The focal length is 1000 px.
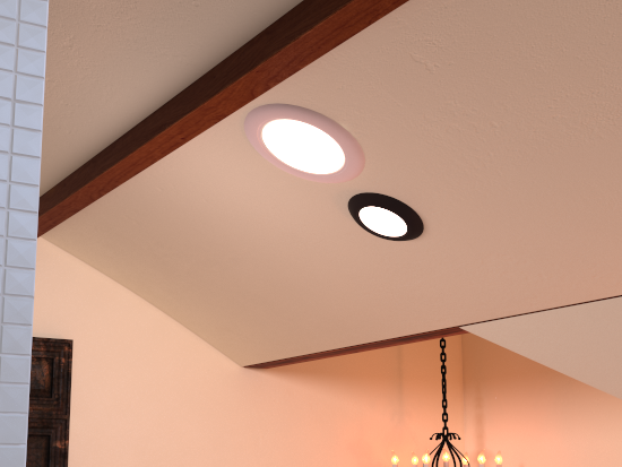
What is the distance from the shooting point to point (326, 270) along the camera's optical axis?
3466 mm

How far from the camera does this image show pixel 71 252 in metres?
4.27

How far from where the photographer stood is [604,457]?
14.6 ft

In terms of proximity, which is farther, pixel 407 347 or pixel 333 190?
pixel 407 347

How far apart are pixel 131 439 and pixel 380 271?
1.57 metres

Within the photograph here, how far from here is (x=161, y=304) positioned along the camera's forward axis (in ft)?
14.4

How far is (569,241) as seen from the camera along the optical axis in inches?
107

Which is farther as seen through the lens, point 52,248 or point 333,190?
point 52,248

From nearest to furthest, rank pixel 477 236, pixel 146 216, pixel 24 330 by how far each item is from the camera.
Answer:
pixel 24 330
pixel 477 236
pixel 146 216

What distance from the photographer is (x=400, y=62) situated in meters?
2.40

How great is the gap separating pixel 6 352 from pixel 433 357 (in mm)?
4770

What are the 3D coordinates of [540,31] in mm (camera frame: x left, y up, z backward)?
(-477, 420, -2152)

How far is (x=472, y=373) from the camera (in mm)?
5272

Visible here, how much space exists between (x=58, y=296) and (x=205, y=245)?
2.90ft

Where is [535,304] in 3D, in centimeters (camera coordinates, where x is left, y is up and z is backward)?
(-68, -22, -306)

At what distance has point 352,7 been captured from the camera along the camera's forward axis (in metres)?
2.19

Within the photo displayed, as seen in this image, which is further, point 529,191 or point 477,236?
point 477,236

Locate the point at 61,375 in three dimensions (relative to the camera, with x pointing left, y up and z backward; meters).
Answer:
(1.03, -0.59, -4.07)

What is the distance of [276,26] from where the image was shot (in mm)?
2430

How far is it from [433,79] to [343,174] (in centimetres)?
55

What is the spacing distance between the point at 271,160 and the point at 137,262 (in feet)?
4.32

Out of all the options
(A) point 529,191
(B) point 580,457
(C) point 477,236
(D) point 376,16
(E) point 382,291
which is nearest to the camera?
(D) point 376,16

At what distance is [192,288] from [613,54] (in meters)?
2.33
